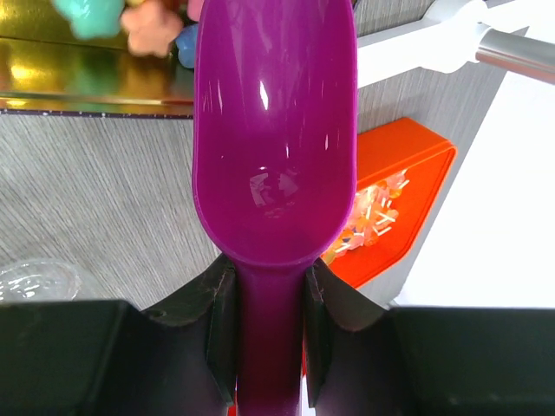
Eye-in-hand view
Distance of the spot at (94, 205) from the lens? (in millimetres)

211 millimetres.

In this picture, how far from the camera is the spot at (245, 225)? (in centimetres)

11.7 centimetres.

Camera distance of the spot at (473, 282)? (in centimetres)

61.7 centimetres.

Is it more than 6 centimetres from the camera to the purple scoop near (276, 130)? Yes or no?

Yes.

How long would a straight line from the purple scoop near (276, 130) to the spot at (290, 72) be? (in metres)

0.020 metres.

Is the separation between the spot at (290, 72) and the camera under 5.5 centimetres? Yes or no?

No.

